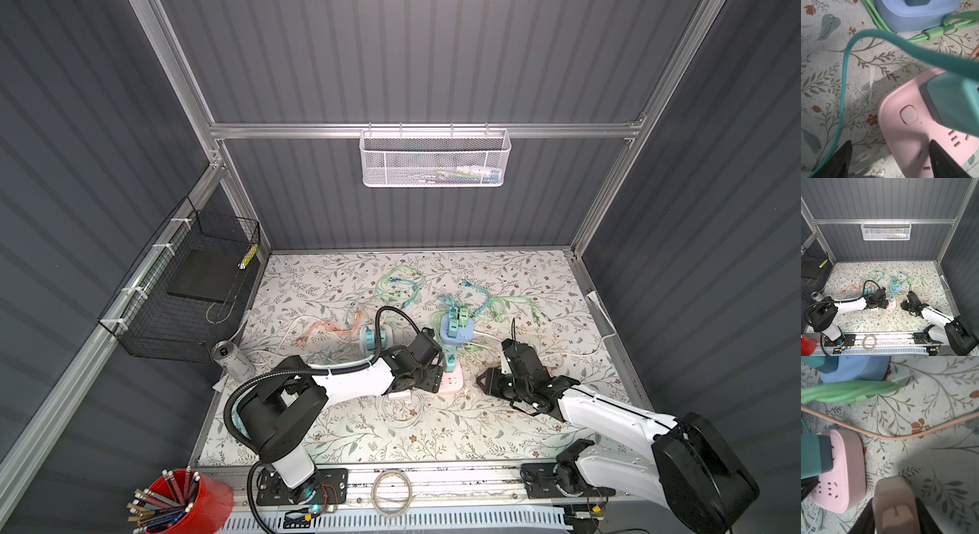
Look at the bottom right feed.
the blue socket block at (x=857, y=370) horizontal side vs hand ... left
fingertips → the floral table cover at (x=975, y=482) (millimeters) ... 70
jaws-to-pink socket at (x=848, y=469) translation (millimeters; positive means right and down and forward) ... -52, -12, 30
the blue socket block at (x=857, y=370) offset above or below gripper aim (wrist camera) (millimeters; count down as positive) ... -103
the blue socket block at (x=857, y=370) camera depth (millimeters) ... 101
